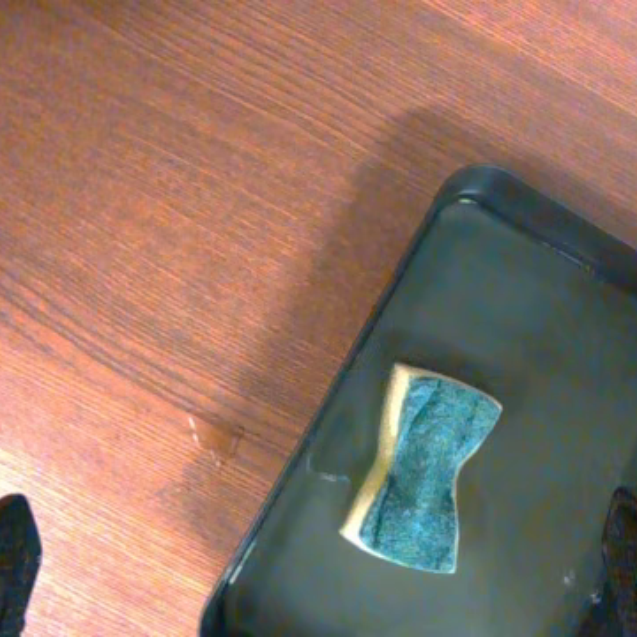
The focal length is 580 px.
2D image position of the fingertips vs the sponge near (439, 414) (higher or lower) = Lower.
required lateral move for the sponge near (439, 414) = Right.
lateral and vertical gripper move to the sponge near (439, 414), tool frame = 5.5 centimeters right, 9.1 centimeters down.
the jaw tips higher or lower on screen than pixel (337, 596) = Higher.
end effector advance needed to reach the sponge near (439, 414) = 15.9 centimeters.
